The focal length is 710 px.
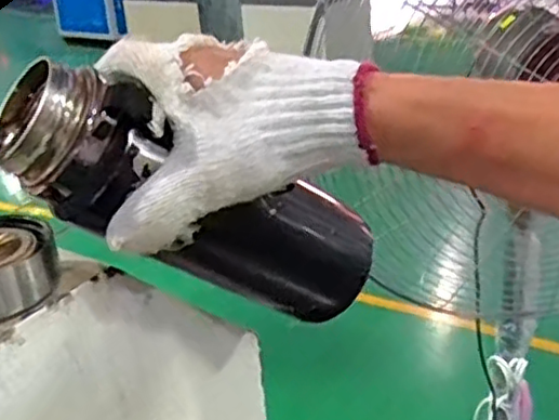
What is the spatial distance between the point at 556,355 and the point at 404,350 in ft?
2.047

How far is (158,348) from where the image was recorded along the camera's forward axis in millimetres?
430

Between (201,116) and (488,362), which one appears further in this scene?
(488,362)

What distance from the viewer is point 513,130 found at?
31.9 cm

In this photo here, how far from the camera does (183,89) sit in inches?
13.60

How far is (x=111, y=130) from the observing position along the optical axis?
341mm

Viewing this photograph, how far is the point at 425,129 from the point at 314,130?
5.2 cm

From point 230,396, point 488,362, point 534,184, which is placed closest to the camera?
point 534,184

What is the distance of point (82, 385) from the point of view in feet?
1.255

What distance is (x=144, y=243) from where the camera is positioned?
1.140ft

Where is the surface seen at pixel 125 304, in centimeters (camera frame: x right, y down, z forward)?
(-8.6, 5.3, 40.2)

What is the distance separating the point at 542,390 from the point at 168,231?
2.225 meters

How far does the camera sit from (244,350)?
510 millimetres

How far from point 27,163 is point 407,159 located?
183 mm

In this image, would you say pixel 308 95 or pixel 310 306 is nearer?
pixel 308 95

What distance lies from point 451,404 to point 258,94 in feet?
8.367

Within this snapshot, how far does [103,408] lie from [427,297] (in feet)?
3.485

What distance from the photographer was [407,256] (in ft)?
4.505

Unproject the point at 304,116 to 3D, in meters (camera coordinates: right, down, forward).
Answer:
(0.012, -0.045, 0.339)

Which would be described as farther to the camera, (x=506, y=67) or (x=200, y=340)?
(x=506, y=67)

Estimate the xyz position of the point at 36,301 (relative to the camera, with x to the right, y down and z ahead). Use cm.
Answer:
(-12.2, 4.6, 35.9)

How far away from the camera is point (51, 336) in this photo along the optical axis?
359 mm

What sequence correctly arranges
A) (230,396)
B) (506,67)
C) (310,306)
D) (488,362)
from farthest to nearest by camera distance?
1. (488,362)
2. (506,67)
3. (230,396)
4. (310,306)
